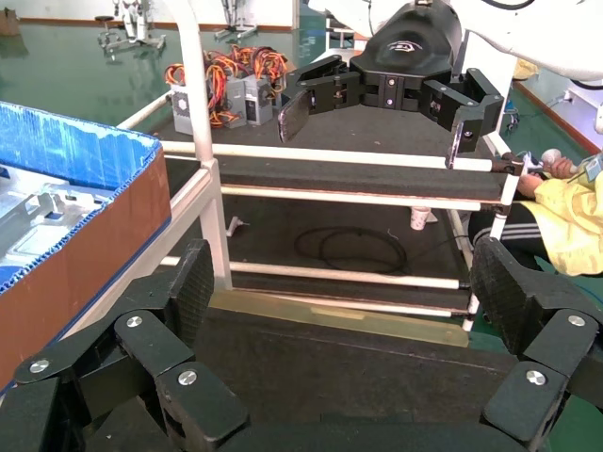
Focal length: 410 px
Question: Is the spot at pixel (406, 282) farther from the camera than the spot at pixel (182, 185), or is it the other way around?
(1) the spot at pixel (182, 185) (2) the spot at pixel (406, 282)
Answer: 2

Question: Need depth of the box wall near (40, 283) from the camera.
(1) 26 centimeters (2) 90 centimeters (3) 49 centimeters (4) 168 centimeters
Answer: 1

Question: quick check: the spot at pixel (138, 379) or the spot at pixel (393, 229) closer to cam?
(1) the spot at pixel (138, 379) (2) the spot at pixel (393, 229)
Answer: 1

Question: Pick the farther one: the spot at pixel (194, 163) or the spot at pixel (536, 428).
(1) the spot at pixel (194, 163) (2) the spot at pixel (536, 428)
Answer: 1

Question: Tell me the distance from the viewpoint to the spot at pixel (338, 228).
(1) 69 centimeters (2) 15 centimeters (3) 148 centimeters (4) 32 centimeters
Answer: 3

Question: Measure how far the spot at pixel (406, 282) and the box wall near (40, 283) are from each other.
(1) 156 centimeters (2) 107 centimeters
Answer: 2

